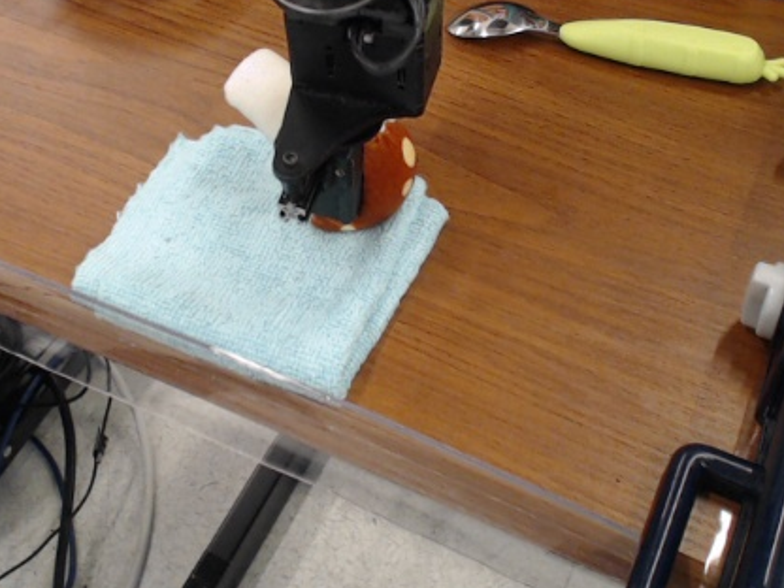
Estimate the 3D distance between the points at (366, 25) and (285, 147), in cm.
5.0
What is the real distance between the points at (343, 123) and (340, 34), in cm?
3.2
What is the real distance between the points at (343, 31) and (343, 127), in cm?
3.4
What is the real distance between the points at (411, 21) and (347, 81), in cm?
4.0
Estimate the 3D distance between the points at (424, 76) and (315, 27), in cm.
3.9
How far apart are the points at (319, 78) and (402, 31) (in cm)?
4.3
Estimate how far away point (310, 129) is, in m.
0.380
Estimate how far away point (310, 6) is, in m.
0.351
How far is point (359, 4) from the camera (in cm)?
35.3
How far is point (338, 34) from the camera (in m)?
0.365
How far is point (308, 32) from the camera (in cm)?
36.8
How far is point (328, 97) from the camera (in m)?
0.388
